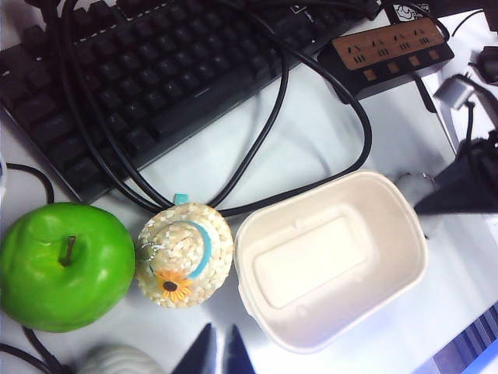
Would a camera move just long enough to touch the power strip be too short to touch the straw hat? no
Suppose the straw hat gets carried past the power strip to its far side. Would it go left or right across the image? right
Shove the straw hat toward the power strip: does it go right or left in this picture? right
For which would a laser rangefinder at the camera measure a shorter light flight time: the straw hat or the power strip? the straw hat
